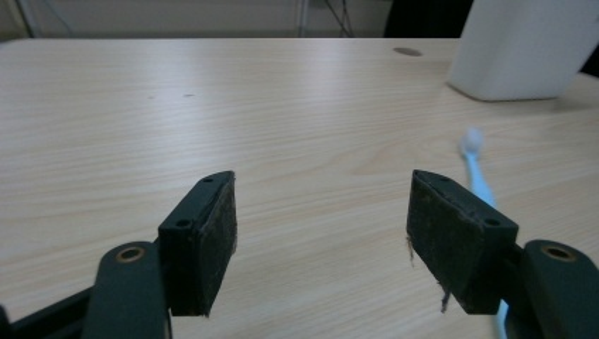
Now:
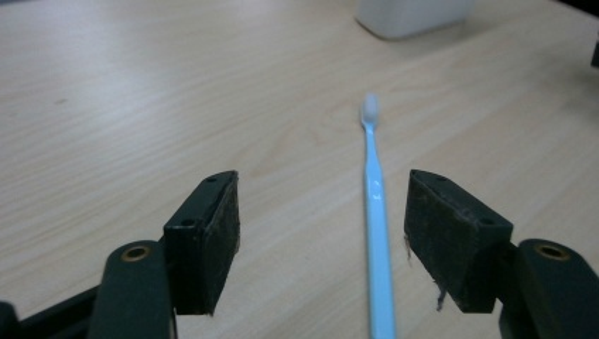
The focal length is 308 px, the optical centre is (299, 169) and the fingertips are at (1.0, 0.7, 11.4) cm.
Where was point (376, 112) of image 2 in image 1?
[478, 146]
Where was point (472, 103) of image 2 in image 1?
[580, 159]
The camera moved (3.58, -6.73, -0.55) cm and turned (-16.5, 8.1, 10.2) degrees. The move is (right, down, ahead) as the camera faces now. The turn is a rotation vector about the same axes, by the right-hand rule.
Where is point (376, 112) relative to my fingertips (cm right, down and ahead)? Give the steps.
Match in image 1: (478, 146)
Lens distortion: small
With the camera's turn undone = (478, 146) rotated by (16.5, -8.1, -10.2) degrees = (420, 29)
Shift in y = 29 - 112 = -83 px
Pixels from centre = 29 - 169 = -140 px
Depth = (focal length * move down - pixels from centre * move ahead) / shift = (308 * (-6.73) - (-140) * (-0.55)) / (-83) = (-2072.84 - 77) / (-83) = -2149.84 / (-83) = 25.9 cm
Right of the camera = (x - centre x) * depth / focal length = (376 - 299) * 25.9 / 308 = 6.5 cm
Down from the camera = (y - centre y) * depth / focal length = (112 - 169) * 25.9 / 308 = -4.8 cm
From the fingertips = (right, down, depth) - fingertips = (6.5, -4.8, 25.9) - (1.0, 0.7, 11.4) = (5.5, -5.5, 14.5) cm
Between the fingers? no
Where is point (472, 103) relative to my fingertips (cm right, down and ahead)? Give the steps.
Match in image 1: (580, 159)
Lens distortion: small
With the camera's turn undone = (580, 159) rotated by (16.5, -8.1, -10.2) degrees = (512, 28)
Shift in y = 28 - 103 = -75 px
Pixels from centre = 28 - 169 = -141 px
Depth = (focal length * move down - pixels from centre * move ahead) / shift = (308 * (-6.73) - (-141) * (-0.55)) / (-75) = (-2072.84 - 77.55) / (-75) = -2150.39 / (-75) = 28.7 cm
Right of the camera ≈ 16.3 cm
Down from the camera ≈ -6.2 cm
From the fingertips = (right, down, depth) - fingertips = (16.3, -6.2, 28.7) - (1.0, 0.7, 11.4) = (15.3, -6.9, 17.3) cm
Between the fingers? no
